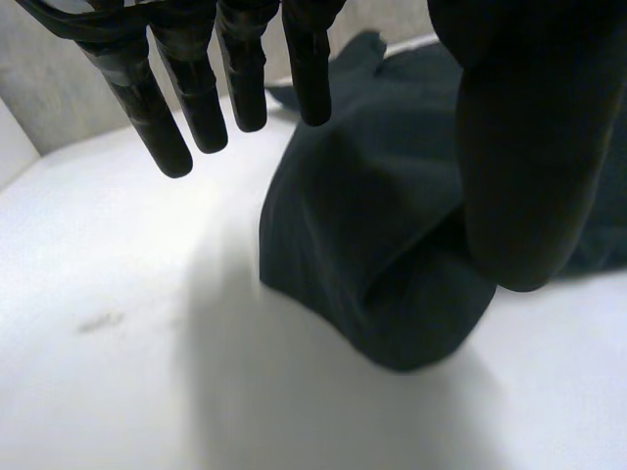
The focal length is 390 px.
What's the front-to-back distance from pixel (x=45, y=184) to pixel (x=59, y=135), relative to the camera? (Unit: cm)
about 16.0 centimetres
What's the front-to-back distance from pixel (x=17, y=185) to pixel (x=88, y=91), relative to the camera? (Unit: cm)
about 11.2 centimetres
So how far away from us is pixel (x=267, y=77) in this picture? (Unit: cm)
about 70.0 centimetres
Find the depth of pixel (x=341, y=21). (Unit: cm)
about 67.7 centimetres
